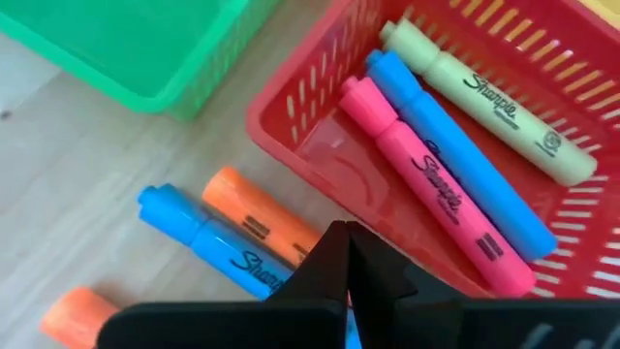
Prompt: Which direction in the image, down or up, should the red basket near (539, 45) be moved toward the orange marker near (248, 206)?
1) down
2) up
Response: 1

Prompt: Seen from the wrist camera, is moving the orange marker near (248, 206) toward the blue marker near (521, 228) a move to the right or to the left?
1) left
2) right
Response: 2

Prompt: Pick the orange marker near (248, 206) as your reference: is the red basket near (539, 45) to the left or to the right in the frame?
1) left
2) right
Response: 2

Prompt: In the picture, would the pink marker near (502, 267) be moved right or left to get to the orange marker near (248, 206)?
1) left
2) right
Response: 1

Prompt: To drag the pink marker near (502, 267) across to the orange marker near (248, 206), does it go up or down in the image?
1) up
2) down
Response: 1

